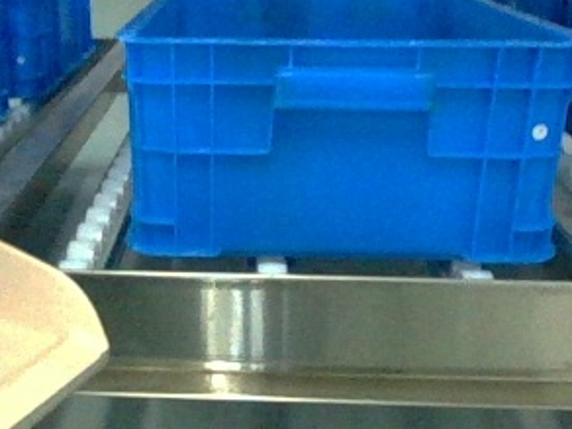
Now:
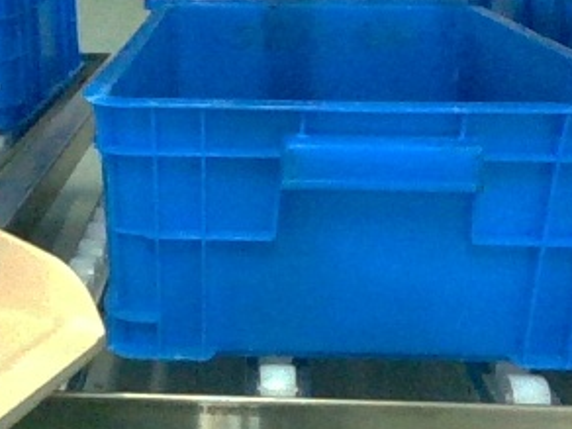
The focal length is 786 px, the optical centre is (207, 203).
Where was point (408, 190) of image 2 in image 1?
[376, 111]
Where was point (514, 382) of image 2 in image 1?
[465, 275]
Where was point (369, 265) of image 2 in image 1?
[345, 175]
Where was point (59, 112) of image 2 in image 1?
[76, 86]
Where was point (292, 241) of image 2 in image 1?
[284, 155]
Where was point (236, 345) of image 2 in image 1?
[238, 246]
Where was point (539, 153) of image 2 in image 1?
[480, 81]
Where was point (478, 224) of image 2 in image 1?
[433, 140]
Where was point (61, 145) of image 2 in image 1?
[82, 110]
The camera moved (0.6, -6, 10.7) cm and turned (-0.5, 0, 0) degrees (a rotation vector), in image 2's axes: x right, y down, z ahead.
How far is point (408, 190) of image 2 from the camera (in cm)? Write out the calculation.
Same point in image 1: (376, 111)
Lens distortion: small
Without the rotation = (376, 111) rotated by (0.5, 0, 0) degrees = (376, 104)
Disparity in y = 104 - 190 = -86 px
Pixels from centre = 104 - 203 = -99 px
Depth = (focal length * move down - pixels from centre * move ahead) / disparity = (786 * (-6) - (-99) * 10.7) / (-86) = (-4716 - (-1059.3)) / (-86) = -3656.7 / (-86) = 42.5 cm
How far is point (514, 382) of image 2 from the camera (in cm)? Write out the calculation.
Same point in image 1: (465, 275)
Lens distortion: small
Without the rotation = (465, 275) rotated by (0.5, 0, 0) degrees = (465, 268)
Disparity in y = 268 - 382 = -114 px
Pixels from centre = 268 - 203 = 65 px
Depth = (focal length * move down - pixels from centre * move ahead) / disparity = (786 * (-6) - 65 * 10.7) / (-114) = (-4716 - 695.5) / (-114) = -5411.5 / (-114) = 47.5 cm
